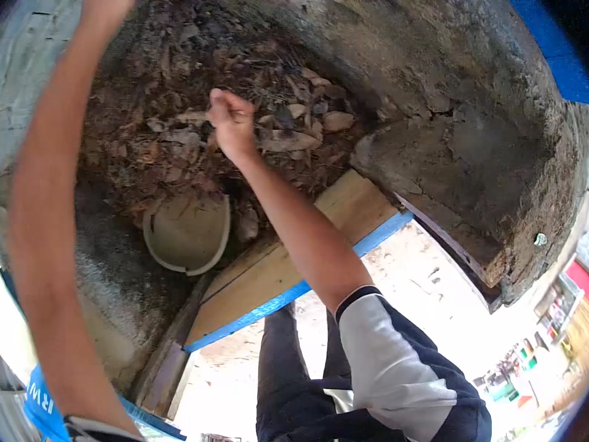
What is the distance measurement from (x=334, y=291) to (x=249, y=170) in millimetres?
221

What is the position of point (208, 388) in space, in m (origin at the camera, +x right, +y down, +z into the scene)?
(-0.982, 1.991, 1.999)

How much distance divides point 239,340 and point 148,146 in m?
1.490

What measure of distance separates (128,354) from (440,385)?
0.759 meters

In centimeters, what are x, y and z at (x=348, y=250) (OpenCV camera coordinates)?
(7.6, 4.1, 30.8)

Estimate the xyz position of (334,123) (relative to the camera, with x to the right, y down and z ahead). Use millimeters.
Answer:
(113, -266, 572)

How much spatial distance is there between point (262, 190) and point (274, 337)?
494 millimetres

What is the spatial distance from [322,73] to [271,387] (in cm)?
85.9

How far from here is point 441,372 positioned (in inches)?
6.43

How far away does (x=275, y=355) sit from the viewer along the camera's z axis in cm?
55.1

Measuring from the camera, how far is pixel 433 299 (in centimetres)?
135.5

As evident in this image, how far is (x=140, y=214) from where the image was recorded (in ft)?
2.805

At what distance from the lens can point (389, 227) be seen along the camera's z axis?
341mm

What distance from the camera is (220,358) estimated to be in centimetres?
169.5

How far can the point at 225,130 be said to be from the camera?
320mm

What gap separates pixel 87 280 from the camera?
476mm

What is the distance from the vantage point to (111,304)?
20.20 inches
